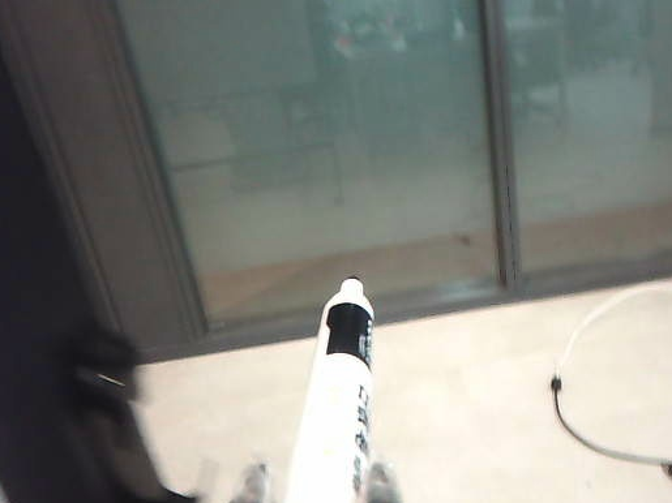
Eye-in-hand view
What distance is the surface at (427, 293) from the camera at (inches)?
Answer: 71.8 in or so.
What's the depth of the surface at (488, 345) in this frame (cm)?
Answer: It's roughly 170.3 cm from the lens.
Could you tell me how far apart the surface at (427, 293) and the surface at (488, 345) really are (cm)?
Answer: About 24.7 cm, straight-line.
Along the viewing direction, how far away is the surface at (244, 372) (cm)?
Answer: 160.4 cm.
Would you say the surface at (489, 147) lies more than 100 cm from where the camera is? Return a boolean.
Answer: True
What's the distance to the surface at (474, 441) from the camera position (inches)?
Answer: Close to 52.7 in.
